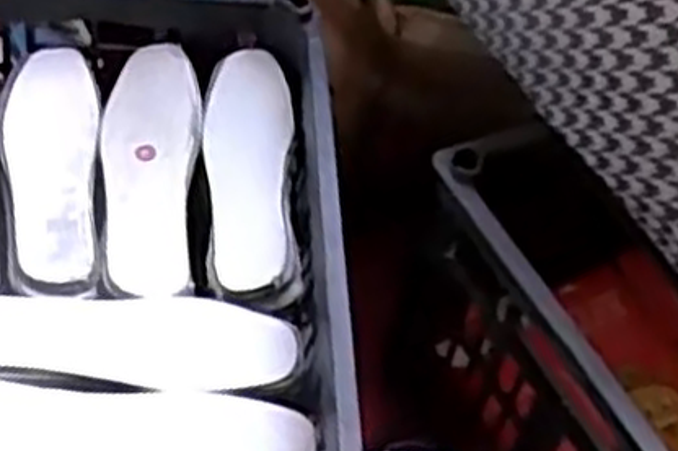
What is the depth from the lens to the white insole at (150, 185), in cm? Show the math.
Edge pixels: (150, 45), (150, 297)
Actual size across the view ≈ 18.0 cm
Size in pixels = 297 − 45 = 252 px
Focal length ≈ 1150 px
Distance from the camera = focal length × actual size ÷ size in pixels = 1150 × 18.0 ÷ 252 = 82.1 cm
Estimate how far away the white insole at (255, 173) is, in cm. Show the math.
Edge pixels: (245, 48), (252, 297)
Actual size across the view ≈ 17.8 cm
Size in pixels = √((252 − 245)² + (297 − 48)²) = 249 px
Distance from the camera = focal length × actual size ÷ size in pixels = 1150 × 17.8 ÷ 249 = 82.2 cm
